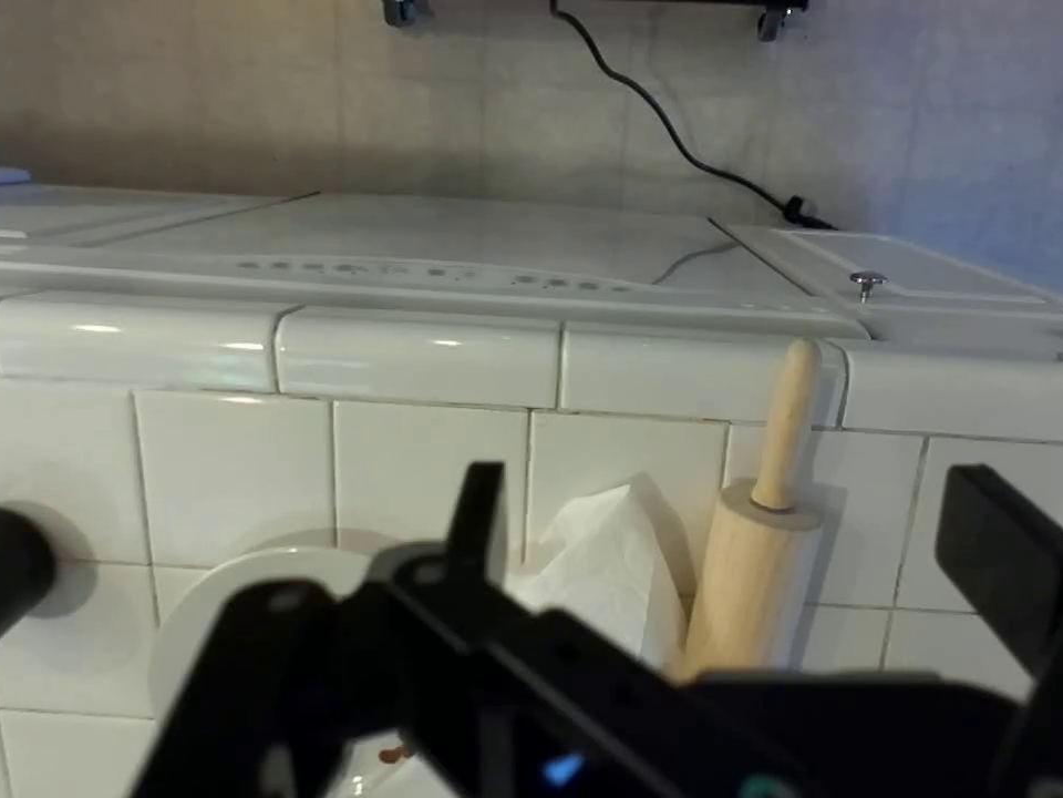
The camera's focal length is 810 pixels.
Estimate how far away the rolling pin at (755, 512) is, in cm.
41.3
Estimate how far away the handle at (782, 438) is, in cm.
42.6
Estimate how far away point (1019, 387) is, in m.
0.445
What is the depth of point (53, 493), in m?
0.476
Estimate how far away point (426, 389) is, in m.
0.451
